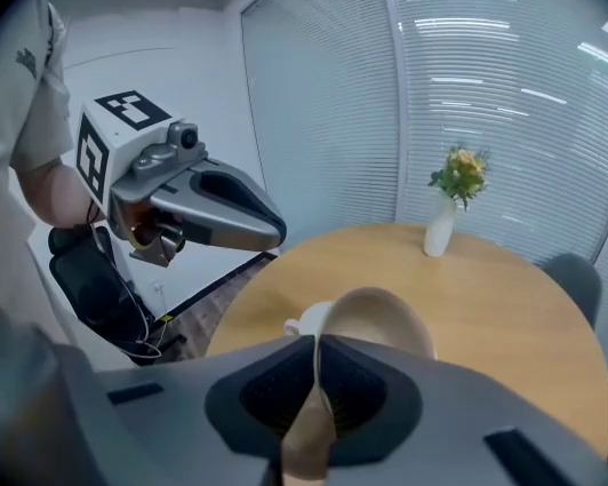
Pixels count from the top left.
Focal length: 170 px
From the camera, how far is the tan bowl at (380, 315)? Round it. Tell me briefly.

Approximately 5 inches.

Depth to the spot at (349, 268), please. Round it. Tell me briefly.

Somewhere near 19 inches.

Camera-to-spot at (353, 165) range? Round it. Tell me briefly.

The depth is 34 inches.

Which is the more faraway one, the spot at (188, 156) or the spot at (180, 300)? Tell me briefly.

The spot at (180, 300) is farther.

is the spot at (297, 228) behind the spot at (208, 194) depth-wise
Write 1 for yes and 0 for no.

1

